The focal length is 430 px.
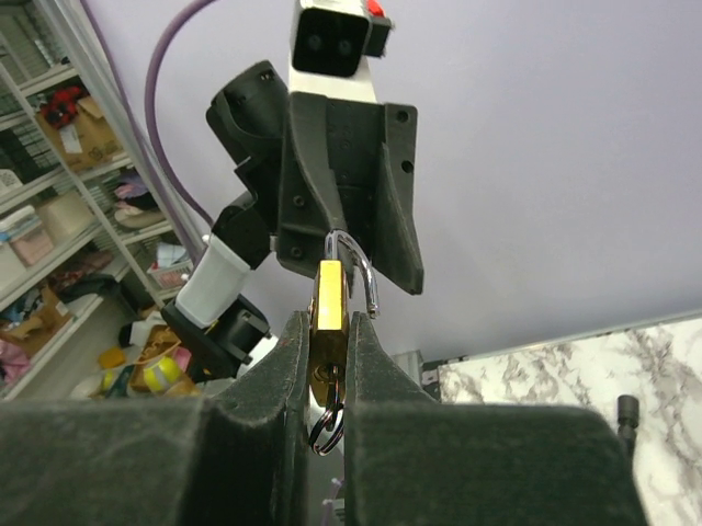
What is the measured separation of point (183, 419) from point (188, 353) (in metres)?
2.251

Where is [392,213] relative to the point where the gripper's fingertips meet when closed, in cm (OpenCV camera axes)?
(2.7, -4.8, 8.6)

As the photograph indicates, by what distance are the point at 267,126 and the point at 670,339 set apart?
73.9 centimetres

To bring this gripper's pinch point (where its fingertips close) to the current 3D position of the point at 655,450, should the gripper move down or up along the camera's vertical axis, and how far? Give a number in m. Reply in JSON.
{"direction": "down", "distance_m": 0.228}

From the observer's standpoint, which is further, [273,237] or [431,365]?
[431,365]

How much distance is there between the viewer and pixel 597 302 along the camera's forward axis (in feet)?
2.576

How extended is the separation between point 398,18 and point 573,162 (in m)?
0.337

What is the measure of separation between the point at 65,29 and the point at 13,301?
1.735 metres

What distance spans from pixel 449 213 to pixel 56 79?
6.815ft

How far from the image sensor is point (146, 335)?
7.629 ft

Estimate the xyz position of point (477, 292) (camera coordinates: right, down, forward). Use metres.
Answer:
(0.228, 0.049, 0.793)

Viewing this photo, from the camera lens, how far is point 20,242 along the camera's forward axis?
1.969m

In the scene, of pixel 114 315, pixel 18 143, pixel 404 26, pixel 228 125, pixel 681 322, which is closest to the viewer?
pixel 228 125

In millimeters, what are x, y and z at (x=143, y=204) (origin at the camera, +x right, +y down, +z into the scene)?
(-1116, -323, 2267)

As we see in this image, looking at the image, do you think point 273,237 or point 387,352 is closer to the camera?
point 273,237

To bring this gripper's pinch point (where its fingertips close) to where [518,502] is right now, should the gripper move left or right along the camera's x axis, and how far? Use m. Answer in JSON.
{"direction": "right", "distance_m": 0.017}

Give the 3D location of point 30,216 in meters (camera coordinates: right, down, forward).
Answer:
(-1.562, -0.237, 2.053)

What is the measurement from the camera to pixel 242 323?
0.576 metres

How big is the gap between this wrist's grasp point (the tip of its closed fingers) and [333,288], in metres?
0.021

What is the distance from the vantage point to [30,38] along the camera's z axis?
211.5 centimetres

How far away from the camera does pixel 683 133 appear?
24.48 inches

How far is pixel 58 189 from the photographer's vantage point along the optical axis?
2.338 m

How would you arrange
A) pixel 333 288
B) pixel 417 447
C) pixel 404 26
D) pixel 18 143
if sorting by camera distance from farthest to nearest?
pixel 18 143, pixel 404 26, pixel 333 288, pixel 417 447

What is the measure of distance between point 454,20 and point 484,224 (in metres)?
0.311

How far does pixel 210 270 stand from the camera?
0.467 m

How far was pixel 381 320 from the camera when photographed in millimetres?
850
